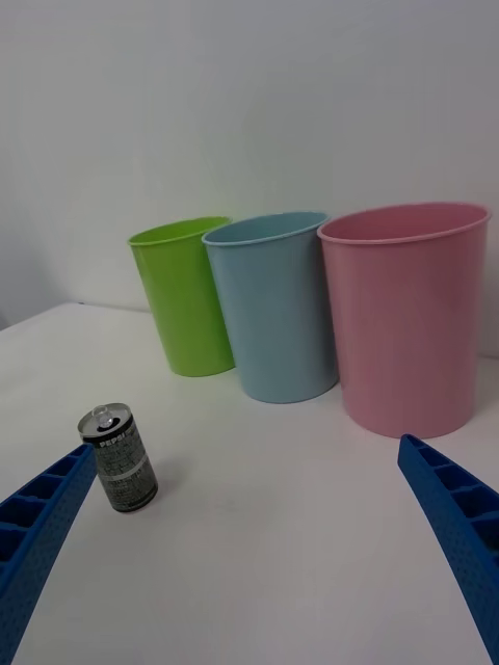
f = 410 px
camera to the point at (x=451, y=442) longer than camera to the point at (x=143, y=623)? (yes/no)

Yes.

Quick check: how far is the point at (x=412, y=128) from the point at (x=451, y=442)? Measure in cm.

35.9

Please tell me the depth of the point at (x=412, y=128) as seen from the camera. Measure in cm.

47.5

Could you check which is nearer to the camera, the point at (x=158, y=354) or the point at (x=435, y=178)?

point at (x=435, y=178)

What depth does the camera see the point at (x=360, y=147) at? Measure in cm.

51.8

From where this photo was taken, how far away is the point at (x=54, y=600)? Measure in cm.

34.4

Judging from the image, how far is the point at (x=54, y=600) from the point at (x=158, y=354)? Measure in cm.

45.0

